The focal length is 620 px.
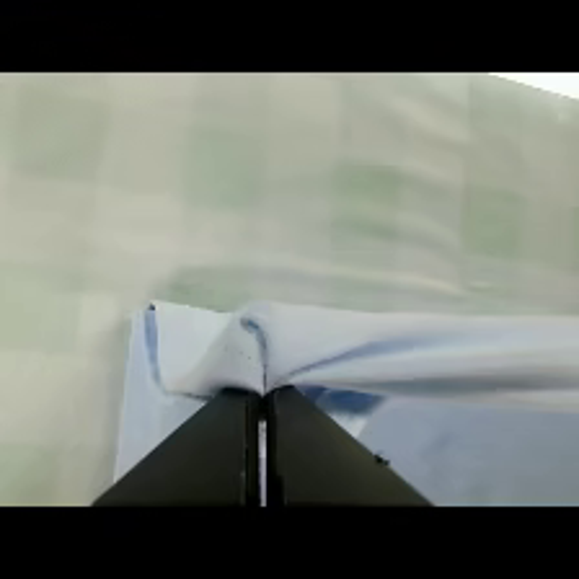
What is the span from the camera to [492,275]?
1.138 feet

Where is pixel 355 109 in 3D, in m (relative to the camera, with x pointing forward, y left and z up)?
(0.331, -0.046, 0.101)

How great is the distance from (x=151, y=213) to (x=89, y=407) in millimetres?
95

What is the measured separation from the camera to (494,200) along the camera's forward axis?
0.352m

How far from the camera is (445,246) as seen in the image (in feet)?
1.116

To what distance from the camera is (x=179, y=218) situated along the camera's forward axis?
30.1 cm

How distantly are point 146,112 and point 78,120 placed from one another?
0.032 meters

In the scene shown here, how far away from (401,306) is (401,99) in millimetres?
114

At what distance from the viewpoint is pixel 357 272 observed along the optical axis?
324 mm

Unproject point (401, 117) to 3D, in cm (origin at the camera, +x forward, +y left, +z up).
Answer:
(34.0, -7.2, 10.0)

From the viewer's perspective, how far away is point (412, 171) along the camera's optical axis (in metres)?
0.338

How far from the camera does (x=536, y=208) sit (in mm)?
359

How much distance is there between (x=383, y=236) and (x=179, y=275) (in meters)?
0.111

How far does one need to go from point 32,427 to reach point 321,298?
0.491 ft

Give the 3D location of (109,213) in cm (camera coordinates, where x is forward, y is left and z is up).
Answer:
(29.2, 7.5, 4.1)

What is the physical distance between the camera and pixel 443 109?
0.348 metres

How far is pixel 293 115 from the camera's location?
0.321m

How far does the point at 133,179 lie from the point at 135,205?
12mm
